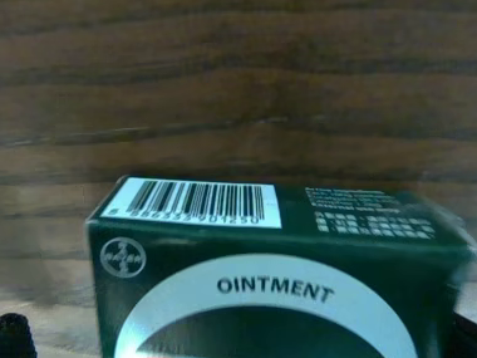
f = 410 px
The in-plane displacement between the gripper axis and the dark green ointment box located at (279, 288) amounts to 0.01 metres right and 0.03 metres up.
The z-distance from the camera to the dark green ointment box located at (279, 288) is 0.06 metres.
